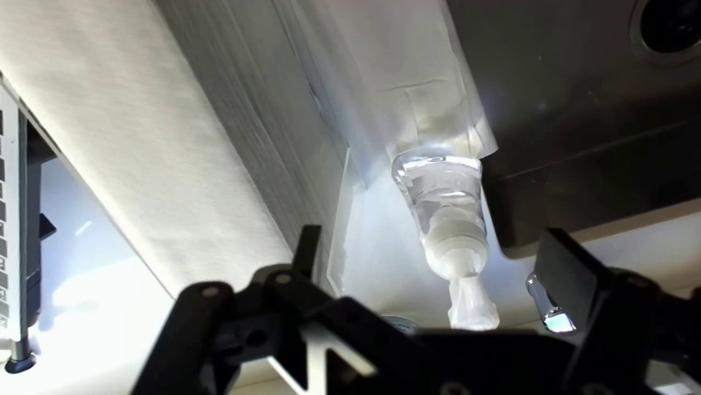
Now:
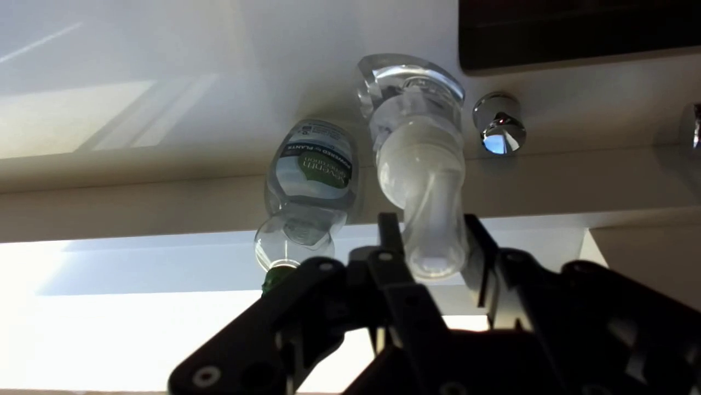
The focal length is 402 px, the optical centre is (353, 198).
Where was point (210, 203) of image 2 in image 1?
out of view
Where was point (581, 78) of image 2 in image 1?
[623, 242]
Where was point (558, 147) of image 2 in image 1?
hidden
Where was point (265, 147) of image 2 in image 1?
hidden
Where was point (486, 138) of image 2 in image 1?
[548, 319]
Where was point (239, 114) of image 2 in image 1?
hidden
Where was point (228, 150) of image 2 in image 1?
hidden
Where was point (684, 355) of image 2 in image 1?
on the gripper
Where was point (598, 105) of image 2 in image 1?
[648, 259]
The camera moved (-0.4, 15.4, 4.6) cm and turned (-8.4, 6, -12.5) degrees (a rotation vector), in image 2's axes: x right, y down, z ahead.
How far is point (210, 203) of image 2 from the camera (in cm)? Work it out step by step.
Same point in image 1: out of view, so can't triangulate
Depth ≈ 46.8 cm
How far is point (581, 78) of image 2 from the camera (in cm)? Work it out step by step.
Same point in image 1: (623, 242)
Lens distortion: small
Corrected for the turn = (623, 242) rotated by (8.4, -6, 12.5) degrees = (554, 231)
Disparity in y = 231 − 78 = 153 px
Pixels from centre = 231 − 198 = 33 px
Depth = (focal length × move down − pixels from centre × move ahead) / disparity = (402 × 15.4 − 33 × 4.6) / 153 = (6190.8 − 151.8) / 153 = 6039 / 153 = 39.5 cm
